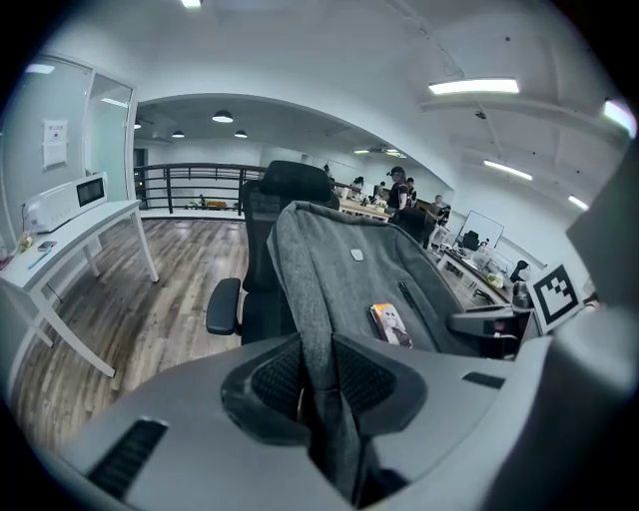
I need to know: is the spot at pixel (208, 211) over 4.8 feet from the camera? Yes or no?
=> yes
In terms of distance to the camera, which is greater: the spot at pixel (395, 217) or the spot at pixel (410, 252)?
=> the spot at pixel (395, 217)
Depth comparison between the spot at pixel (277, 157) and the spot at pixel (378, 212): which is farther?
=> the spot at pixel (277, 157)
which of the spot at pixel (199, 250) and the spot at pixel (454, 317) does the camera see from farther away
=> the spot at pixel (199, 250)
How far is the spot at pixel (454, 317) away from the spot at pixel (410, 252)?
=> 0.4 feet
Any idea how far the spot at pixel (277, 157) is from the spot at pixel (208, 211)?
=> 13.7 feet
